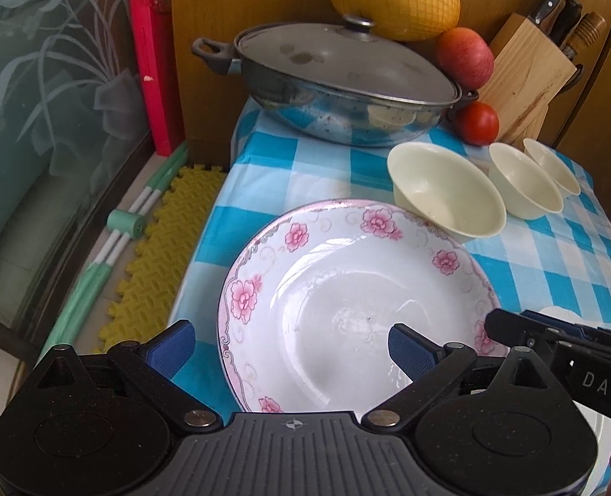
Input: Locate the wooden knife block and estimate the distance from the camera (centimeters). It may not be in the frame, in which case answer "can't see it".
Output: column 528, row 77, 31.2cm
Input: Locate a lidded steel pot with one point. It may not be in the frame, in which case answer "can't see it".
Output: column 345, row 85
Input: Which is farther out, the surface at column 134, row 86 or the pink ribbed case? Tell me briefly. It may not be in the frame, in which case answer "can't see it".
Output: can't see it
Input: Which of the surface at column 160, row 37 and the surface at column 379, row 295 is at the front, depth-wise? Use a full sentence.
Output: Comparing how far the surface at column 160, row 37 and the surface at column 379, row 295 are from the camera, the nearer is the surface at column 379, row 295.
